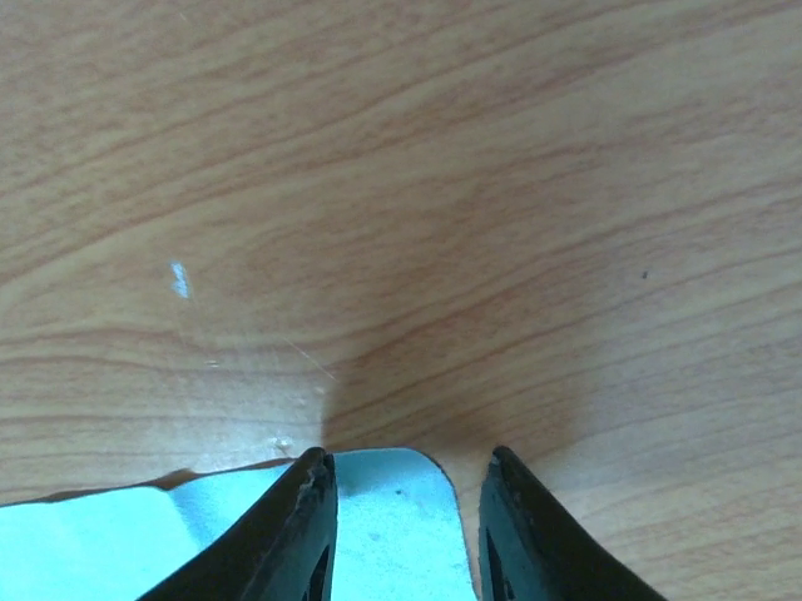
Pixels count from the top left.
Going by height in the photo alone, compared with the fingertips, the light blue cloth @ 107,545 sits lower.
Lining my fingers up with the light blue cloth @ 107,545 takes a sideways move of 6.7cm to the left.
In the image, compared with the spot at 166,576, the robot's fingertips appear higher.
